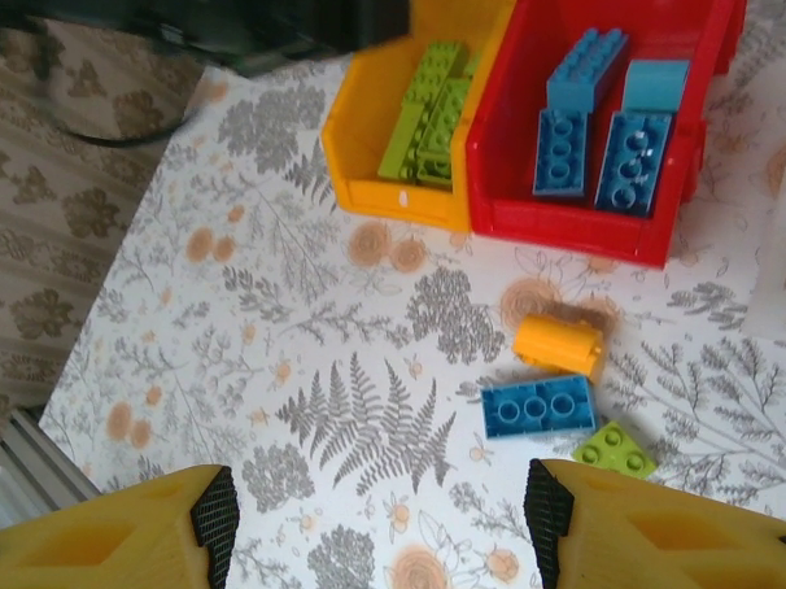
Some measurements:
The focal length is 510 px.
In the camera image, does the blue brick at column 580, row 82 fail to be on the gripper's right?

no

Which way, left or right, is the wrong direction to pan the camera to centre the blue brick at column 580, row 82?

left

